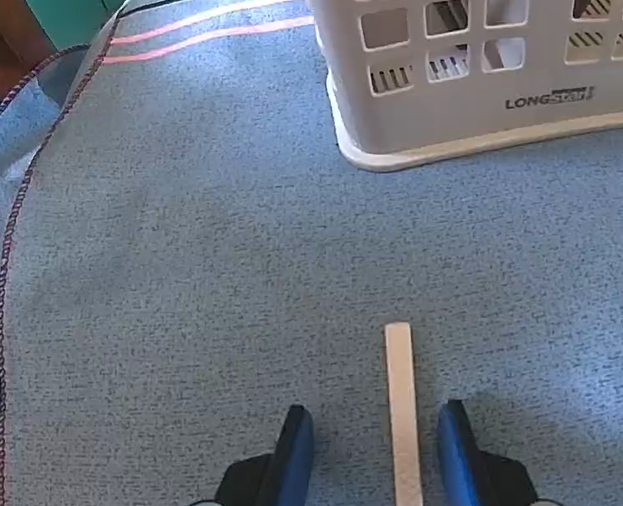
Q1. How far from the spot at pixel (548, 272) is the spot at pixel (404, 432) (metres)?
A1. 0.061 m

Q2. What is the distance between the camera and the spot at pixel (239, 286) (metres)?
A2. 0.154 m

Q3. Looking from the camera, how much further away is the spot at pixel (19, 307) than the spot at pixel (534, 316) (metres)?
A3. 0.025 m

